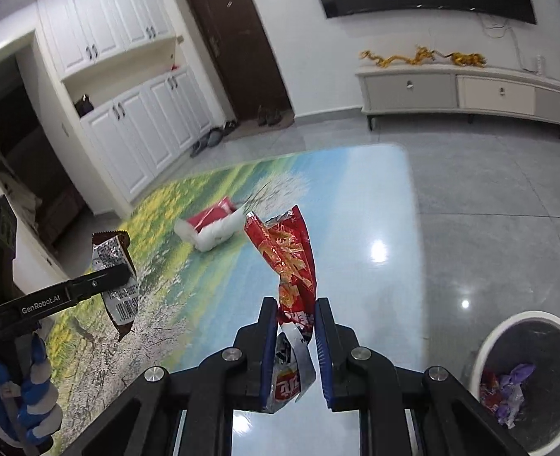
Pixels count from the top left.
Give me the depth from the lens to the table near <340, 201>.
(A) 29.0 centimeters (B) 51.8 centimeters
A
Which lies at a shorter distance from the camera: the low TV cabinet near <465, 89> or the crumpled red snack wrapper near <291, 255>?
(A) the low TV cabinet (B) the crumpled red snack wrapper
B
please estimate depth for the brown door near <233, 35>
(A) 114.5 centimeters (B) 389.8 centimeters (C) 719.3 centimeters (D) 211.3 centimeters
D
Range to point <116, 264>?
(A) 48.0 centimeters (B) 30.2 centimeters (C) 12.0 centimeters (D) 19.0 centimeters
D
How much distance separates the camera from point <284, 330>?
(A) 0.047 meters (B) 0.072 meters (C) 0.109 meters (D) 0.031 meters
C
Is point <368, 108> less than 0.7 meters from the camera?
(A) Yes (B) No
B
